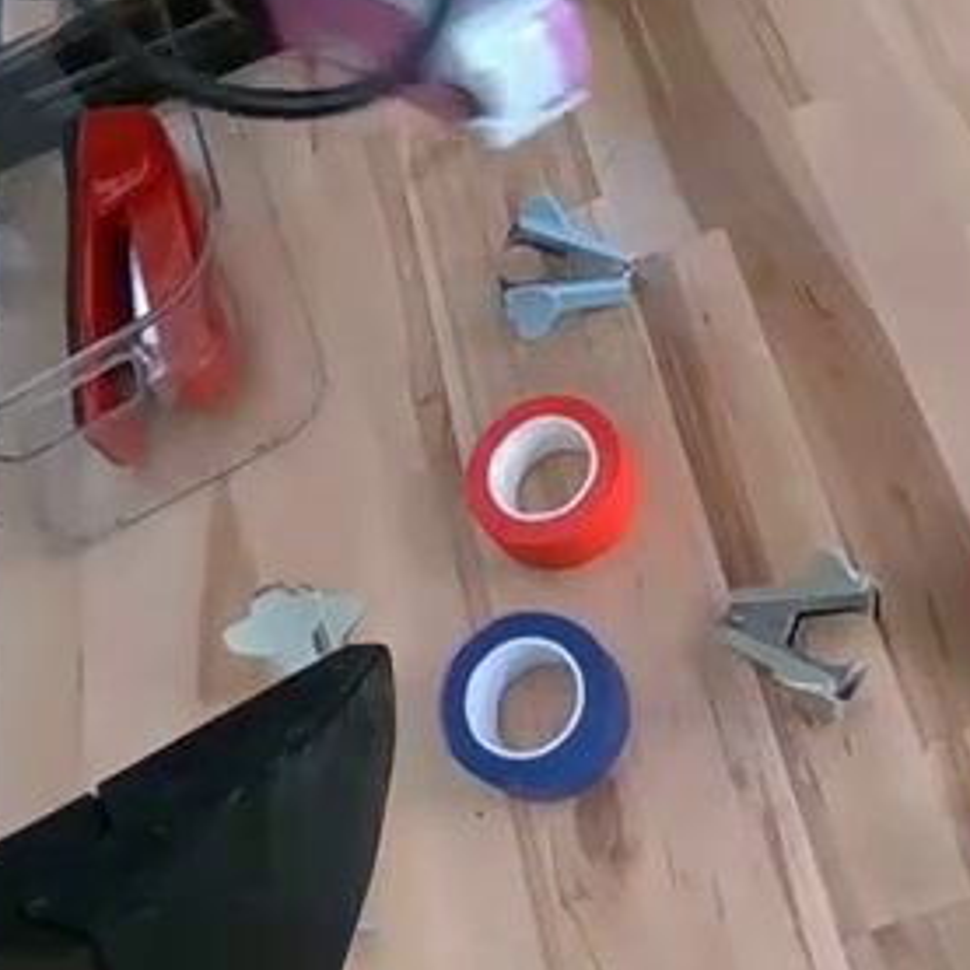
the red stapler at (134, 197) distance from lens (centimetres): 52.9
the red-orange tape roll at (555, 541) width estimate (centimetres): 6.4
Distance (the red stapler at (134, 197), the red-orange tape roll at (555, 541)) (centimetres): 28.4
